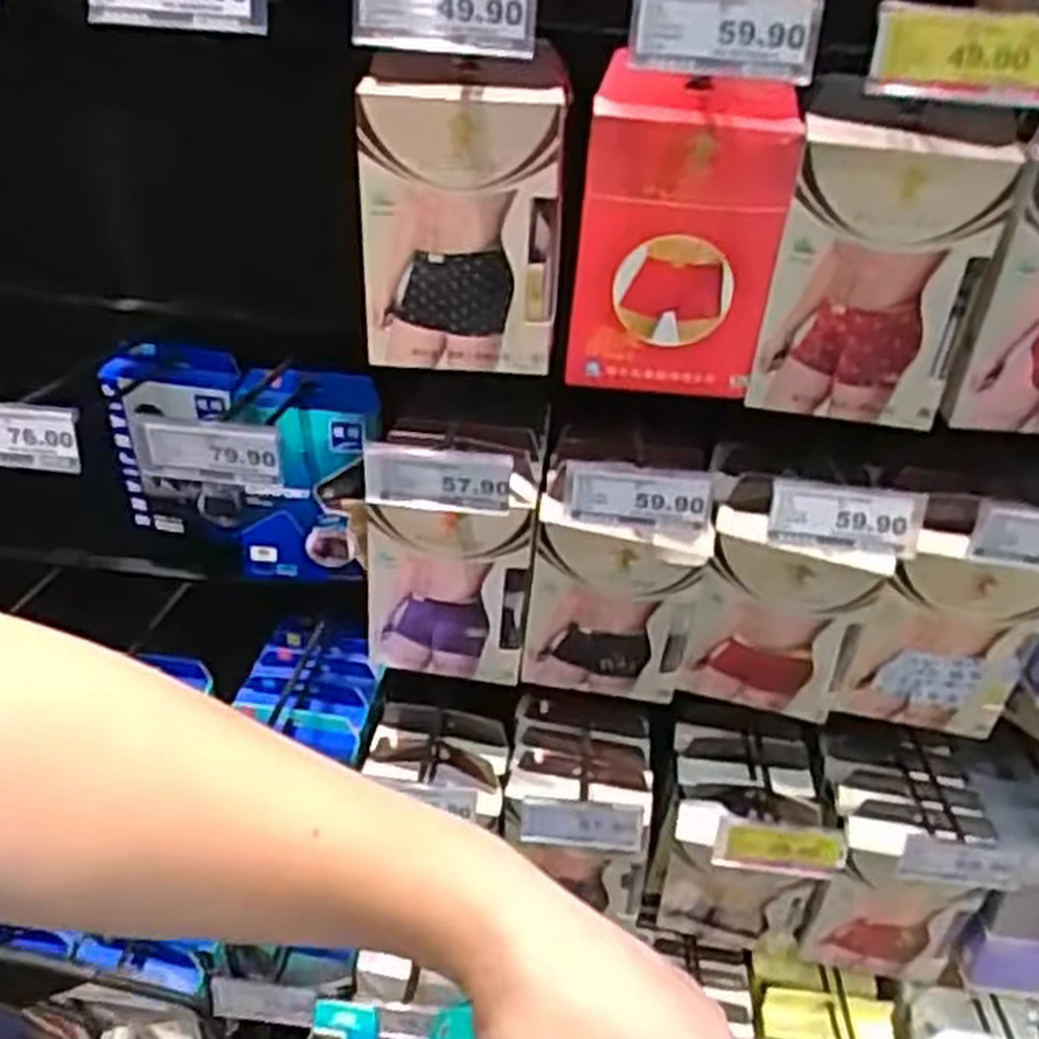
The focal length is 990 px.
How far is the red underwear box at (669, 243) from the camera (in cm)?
68.2
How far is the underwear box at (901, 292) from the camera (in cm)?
66.8
